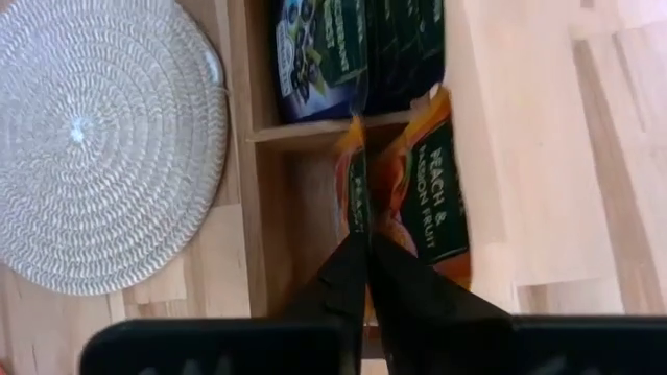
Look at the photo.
Seen from the camera, which is farther off, pixel <582, 209> or pixel <221, 16>? Pixel <221, 16>.
Seen from the camera, which is farther off, pixel <365, 239> or pixel <20, 232>? Pixel <20, 232>.
Seen from the camera, which is farther off, pixel <287, 27> or pixel <114, 156>? Pixel <114, 156>.
distance from camera to pixel <582, 174> in inches? Spell it out. Six inches.
